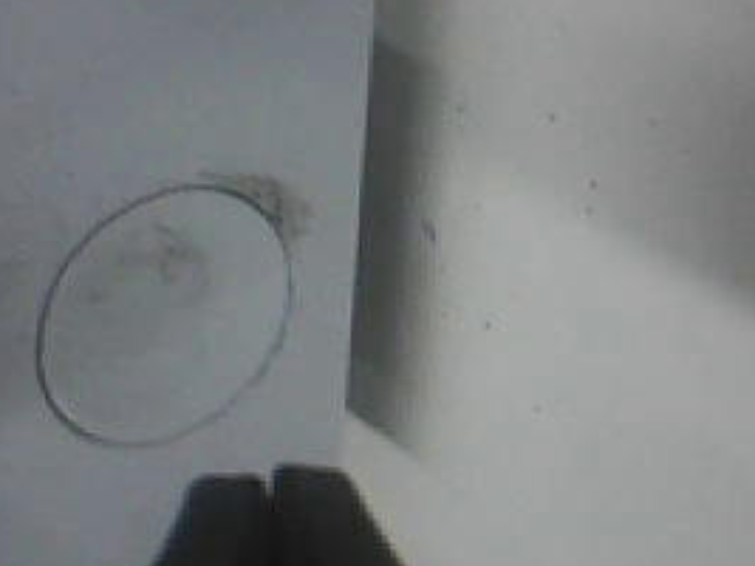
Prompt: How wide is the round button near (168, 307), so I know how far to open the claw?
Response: Around 35 millimeters

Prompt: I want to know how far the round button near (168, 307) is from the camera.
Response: Around 172 millimeters

